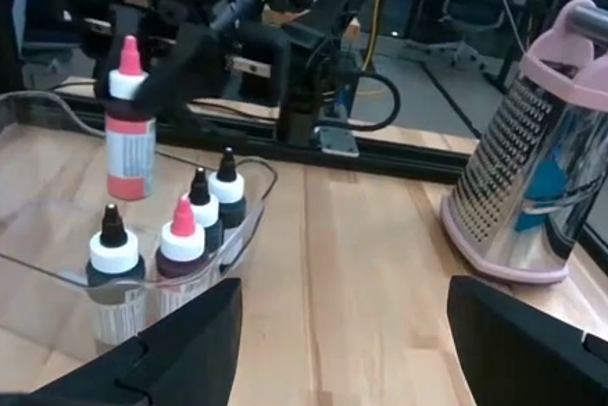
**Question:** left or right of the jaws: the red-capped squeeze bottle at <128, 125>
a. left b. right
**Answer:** a

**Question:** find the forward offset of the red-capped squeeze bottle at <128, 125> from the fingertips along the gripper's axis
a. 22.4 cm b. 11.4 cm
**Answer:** a

